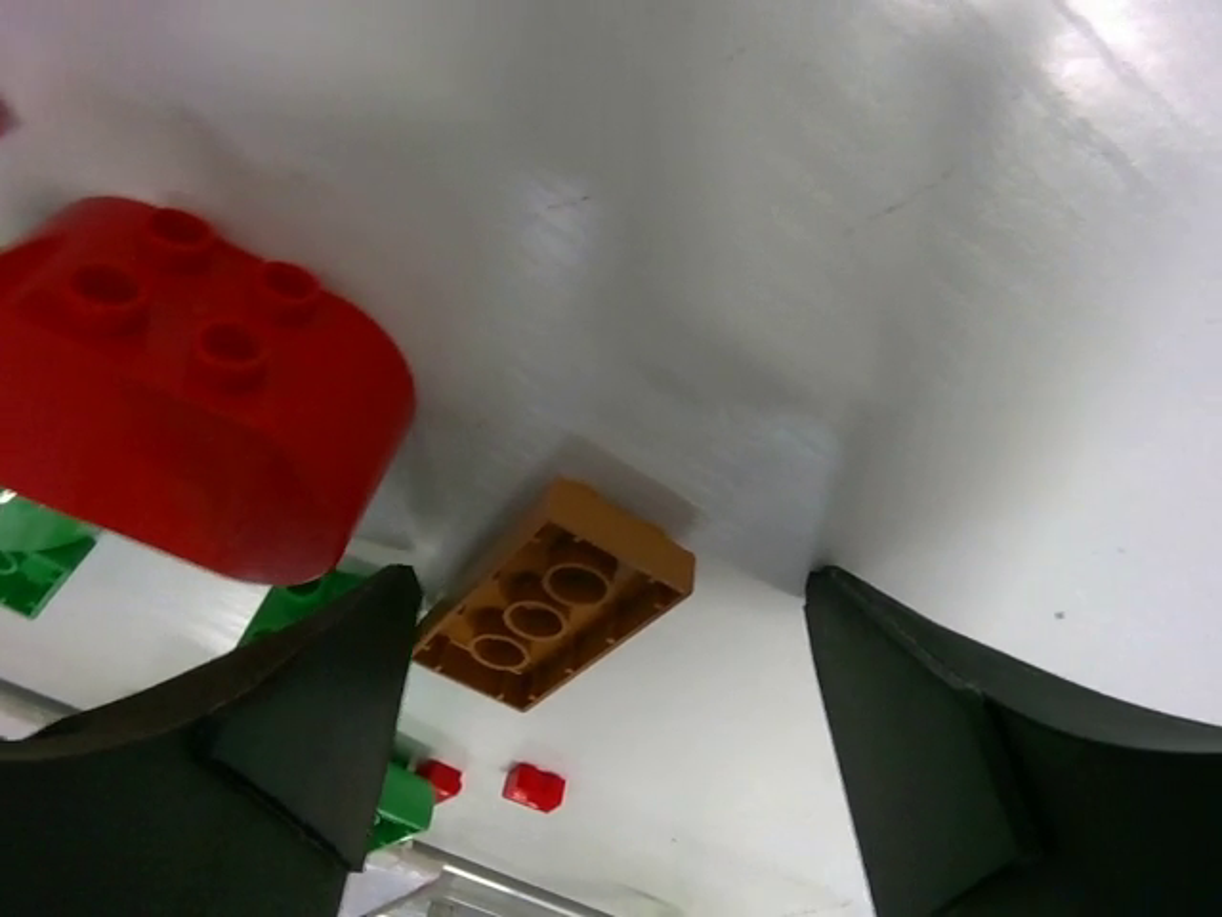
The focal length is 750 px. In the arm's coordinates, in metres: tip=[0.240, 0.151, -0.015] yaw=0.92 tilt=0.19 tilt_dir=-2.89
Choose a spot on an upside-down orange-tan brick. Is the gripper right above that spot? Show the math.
Upside-down orange-tan brick: pixel (552, 623)
Spot straight below the gripper: (610, 577)
Offset right in the picture ≈ -0.011 m
Offset up in the picture ≈ -0.011 m
Picture right, in the arm's axes = (cos(yaw), sin(yaw)) = (cos(0.92), sin(0.92)) = (0.606, 0.796)
Picture up, in the arm's axes = (-sin(yaw), cos(yaw)) = (-0.796, 0.606)
Move = offset right · picture right + offset up · picture up = -0.011 · (0.606, 0.796) + (-0.011) · (-0.796, 0.606) = (0.002, -0.015) m
Goal = tip + move = (0.240, 0.151) + (0.002, -0.015) = (0.242, 0.136) m
Length of the move = √(0.002² + (-0.015)²) = 0.015 m
Lined up (within 0.02 m)? 0.015 < 0.02, so yes
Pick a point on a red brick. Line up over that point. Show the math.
Red brick: pixel (191, 394)
Spot straight below the gripper: (610, 577)
Offset right in the picture ≈ -0.048 m
Offset up in the picture ≈ 0.059 m
Picture right, in the arm's axes = (cos(yaw), sin(yaw)) = (cos(0.92), sin(0.92)) = (0.606, 0.796)
Picture up, in the arm's axes = (-sin(yaw), cos(yaw)) = (-0.796, 0.606)
Move = offset right · picture right + offset up · picture up = -0.048 · (0.606, 0.796) + 0.059 · (-0.796, 0.606) = (-0.076, -0.002) m
Goal = tip + move = (0.240, 0.151) + (-0.076, -0.002) = (0.164, 0.149) m
Length of the move = √((-0.076)² + (-0.002)²) = 0.076 m
Already lined up (within 0.02 m)? 0.076 ≥ 0.02, so no
